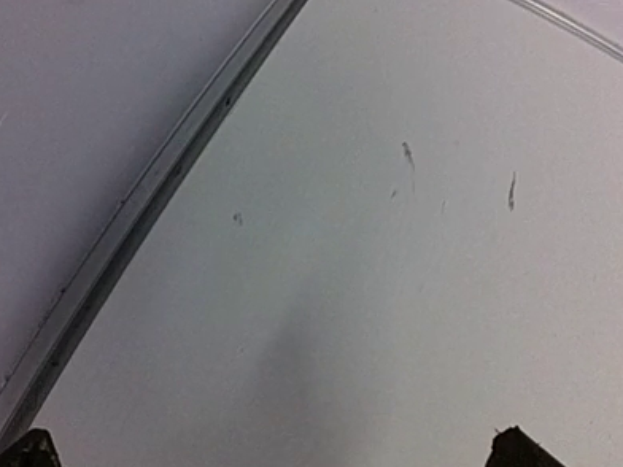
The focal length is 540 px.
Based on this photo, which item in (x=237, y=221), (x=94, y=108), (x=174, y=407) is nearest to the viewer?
(x=94, y=108)

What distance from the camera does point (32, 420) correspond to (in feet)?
0.61

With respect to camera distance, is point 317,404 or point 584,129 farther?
point 584,129

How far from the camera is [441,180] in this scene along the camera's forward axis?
0.28 m

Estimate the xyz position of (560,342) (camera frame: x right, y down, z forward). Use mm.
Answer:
(125, 56, 251)

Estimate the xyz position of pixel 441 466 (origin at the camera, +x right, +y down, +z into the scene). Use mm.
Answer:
(55, 98, 211)

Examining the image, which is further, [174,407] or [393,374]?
[393,374]

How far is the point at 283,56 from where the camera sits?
0.30m

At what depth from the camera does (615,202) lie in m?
0.31

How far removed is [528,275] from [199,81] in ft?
0.65

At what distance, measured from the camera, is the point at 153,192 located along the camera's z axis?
24.3 cm

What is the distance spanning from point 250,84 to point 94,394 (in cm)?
17.9

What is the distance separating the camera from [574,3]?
40.8 cm

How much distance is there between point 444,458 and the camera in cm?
21.3

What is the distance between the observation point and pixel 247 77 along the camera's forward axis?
0.950ft

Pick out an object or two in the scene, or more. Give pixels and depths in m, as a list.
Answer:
- metal strip (169, 173): 0.249 m

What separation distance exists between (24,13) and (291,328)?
0.524 ft

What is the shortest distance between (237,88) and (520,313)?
189mm
